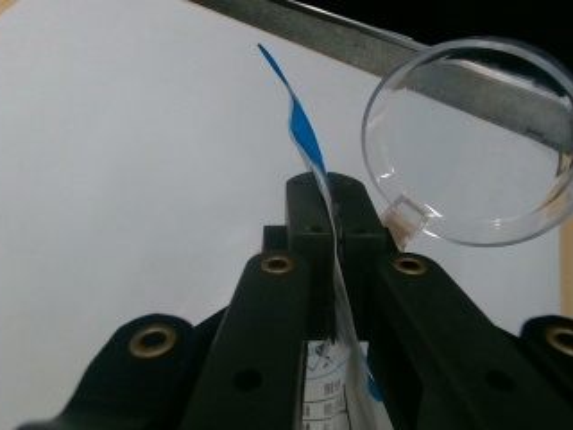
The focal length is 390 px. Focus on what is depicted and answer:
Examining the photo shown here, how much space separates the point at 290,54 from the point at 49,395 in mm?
319

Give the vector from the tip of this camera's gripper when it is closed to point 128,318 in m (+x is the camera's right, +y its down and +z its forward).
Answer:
(-0.102, 0.066, 0.126)

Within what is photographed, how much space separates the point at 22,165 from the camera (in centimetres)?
27.0

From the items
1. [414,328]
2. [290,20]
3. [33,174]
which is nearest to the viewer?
[414,328]

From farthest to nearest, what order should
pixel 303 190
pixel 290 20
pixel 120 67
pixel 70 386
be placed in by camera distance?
1. pixel 290 20
2. pixel 120 67
3. pixel 70 386
4. pixel 303 190

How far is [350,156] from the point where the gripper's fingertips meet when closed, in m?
0.220

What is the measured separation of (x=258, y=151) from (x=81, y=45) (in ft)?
0.587

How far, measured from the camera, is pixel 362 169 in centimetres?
31.4

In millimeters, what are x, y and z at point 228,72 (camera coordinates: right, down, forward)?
(-51, -125, 341)

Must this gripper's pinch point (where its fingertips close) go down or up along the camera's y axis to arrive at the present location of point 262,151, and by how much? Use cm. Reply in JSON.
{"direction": "up", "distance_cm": 4.5}

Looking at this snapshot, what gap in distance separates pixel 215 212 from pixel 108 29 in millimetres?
205

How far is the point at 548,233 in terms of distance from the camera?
315mm

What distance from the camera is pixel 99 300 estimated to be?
23.6cm

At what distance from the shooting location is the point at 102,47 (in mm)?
332

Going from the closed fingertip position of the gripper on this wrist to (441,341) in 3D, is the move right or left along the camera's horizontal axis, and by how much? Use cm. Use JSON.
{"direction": "right", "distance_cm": 1.7}

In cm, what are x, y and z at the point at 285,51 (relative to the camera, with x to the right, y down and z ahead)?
(0.0, -15.4, 36.5)

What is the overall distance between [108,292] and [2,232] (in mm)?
79

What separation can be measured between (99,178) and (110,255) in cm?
6.0

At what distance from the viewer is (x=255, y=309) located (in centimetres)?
6.6

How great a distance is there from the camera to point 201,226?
269 millimetres

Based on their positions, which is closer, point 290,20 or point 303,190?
point 303,190

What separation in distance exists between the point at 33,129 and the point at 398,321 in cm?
30.7

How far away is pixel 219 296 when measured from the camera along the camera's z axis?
249mm

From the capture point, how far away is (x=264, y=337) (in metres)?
0.060

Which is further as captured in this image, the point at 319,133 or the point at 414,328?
the point at 319,133

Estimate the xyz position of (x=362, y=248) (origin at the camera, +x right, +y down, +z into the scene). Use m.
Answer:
(0.018, 0.008, 0.090)
